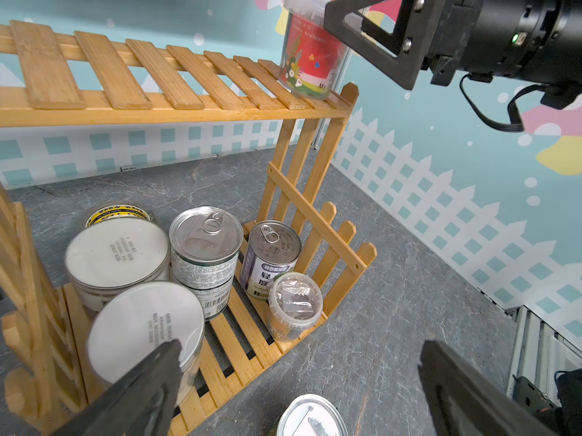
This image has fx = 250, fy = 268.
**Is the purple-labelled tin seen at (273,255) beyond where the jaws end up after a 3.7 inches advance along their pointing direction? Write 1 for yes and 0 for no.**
1

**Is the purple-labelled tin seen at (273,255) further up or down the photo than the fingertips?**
In the photo, the purple-labelled tin seen at (273,255) appears further up.

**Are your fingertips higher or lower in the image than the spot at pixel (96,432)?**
The fingertips are higher in the image.

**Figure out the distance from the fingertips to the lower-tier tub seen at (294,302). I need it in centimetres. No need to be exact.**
About 22 centimetres straight-line.

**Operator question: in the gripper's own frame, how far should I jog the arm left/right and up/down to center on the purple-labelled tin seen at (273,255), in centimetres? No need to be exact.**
It's 3 centimetres left and 10 centimetres down in the gripper's frame.

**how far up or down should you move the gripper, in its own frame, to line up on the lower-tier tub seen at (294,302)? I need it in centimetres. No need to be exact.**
The up/down move of the end effector in its own frame that lines it up with the lower-tier tub seen at (294,302) is 14 centimetres down.

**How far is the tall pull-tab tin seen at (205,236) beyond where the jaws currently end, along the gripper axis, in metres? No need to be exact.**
0.17 metres in the pointing direction.

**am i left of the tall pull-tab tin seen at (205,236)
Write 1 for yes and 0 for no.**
0

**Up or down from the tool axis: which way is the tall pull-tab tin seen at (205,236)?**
To aim directly at the tall pull-tab tin seen at (205,236), the end effector must shift, in its own frame, down.

